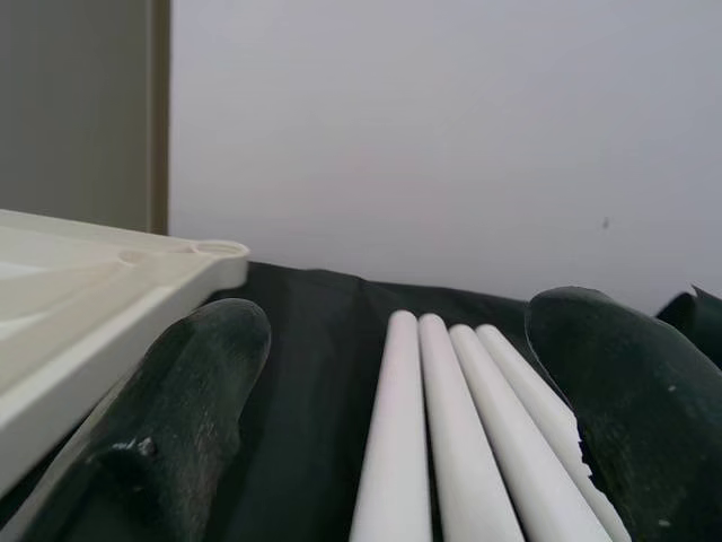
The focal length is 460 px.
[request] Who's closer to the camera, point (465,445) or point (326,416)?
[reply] point (465,445)
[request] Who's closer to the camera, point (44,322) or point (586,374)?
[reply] point (586,374)
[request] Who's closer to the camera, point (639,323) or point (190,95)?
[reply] point (639,323)
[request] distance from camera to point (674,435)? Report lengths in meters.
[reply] about 0.061 meters
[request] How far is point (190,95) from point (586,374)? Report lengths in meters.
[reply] about 0.565 meters
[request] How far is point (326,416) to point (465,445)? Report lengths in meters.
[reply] about 0.080 meters
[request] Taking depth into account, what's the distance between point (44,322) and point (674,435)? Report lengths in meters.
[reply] about 0.357 meters
